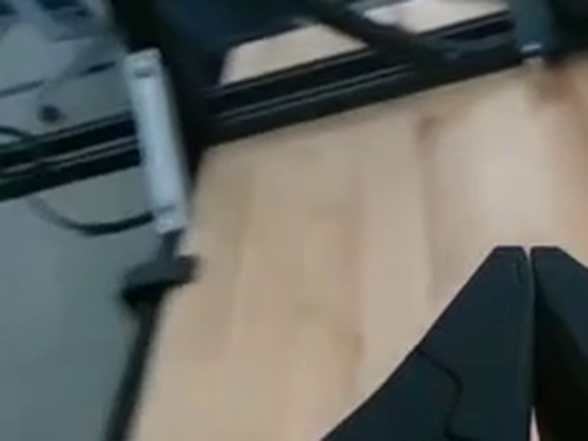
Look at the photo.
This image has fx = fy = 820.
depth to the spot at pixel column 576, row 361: 3.0 in
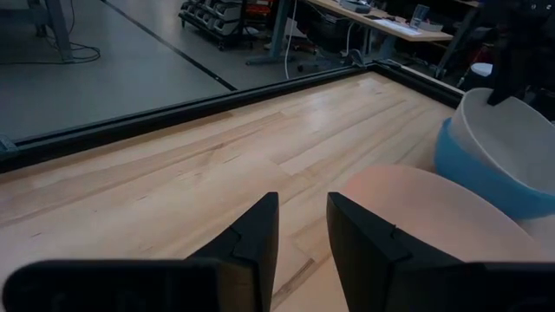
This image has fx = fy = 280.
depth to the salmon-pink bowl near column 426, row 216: 11.9 in
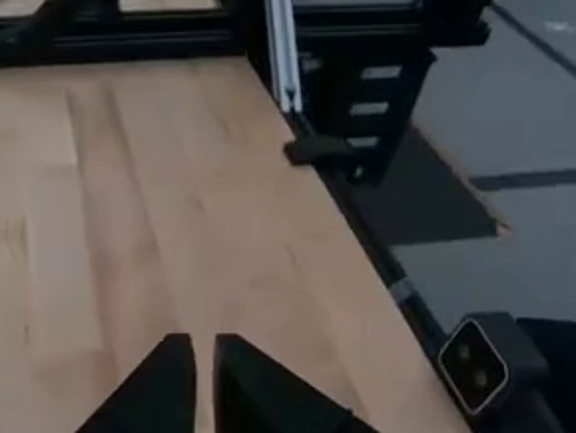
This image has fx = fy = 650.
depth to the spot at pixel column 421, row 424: 15.6 in
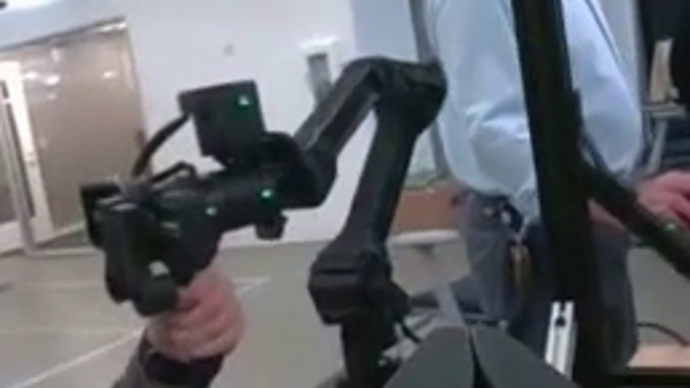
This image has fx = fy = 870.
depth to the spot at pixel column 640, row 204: 29.4 in
